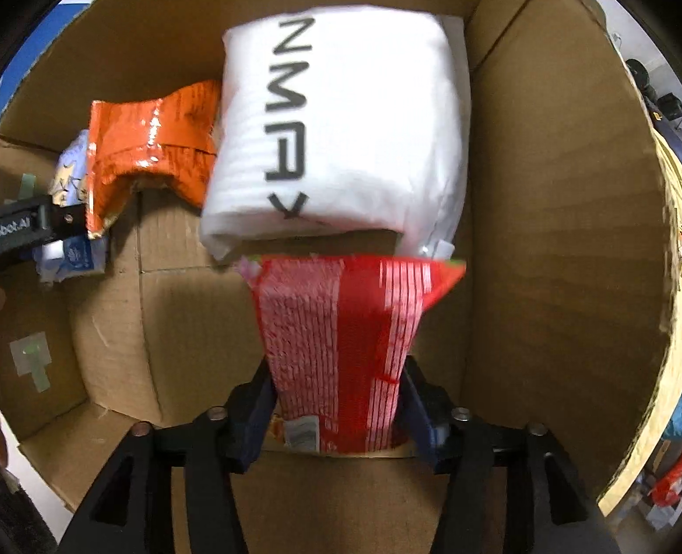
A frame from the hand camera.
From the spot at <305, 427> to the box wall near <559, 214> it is 11.4 centimetres.
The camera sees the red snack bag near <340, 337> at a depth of 8.2 centimetres.
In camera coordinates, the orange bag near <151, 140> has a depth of 8.7 centimetres.
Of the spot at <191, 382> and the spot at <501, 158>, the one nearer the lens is the spot at <501, 158>.
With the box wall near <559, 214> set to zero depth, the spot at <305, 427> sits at 3.6 centimetres.
